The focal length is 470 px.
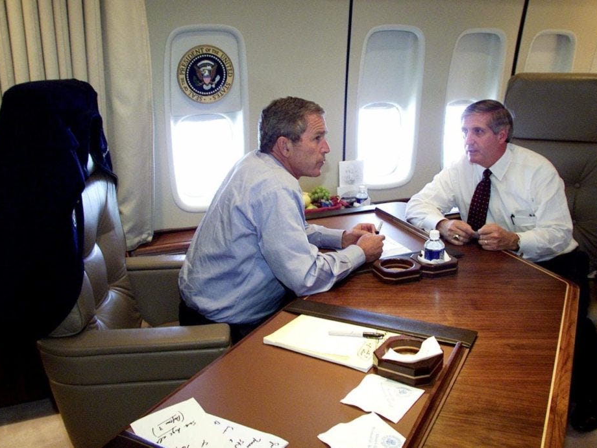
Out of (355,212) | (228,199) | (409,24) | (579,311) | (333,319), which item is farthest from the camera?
(409,24)

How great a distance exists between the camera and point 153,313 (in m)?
2.15

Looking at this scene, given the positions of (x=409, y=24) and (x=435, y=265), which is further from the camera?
(x=409, y=24)

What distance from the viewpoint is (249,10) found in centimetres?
278

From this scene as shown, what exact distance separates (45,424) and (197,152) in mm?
1744

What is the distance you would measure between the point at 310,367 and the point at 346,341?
0.14m

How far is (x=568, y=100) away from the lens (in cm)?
251

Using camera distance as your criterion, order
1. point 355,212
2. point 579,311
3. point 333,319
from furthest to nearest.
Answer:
1. point 355,212
2. point 579,311
3. point 333,319

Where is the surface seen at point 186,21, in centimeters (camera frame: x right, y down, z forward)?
(-63, -114, 267)

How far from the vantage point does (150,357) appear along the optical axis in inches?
58.3

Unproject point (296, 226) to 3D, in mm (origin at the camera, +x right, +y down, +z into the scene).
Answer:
(-5, 10, 1535)

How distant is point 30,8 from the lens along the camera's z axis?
208cm

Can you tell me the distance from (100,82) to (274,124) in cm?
110

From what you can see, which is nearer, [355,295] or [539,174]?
[355,295]

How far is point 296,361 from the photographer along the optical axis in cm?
119

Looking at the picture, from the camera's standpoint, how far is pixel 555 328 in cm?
135

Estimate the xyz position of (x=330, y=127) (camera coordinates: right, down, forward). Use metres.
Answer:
(0.22, -0.67, 3.27)

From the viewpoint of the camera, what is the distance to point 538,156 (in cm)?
230

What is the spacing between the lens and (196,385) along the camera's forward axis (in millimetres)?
1118

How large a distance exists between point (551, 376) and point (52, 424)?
221cm

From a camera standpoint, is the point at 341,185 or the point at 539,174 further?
the point at 341,185

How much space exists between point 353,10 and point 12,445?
3008mm

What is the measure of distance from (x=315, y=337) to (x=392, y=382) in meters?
0.27
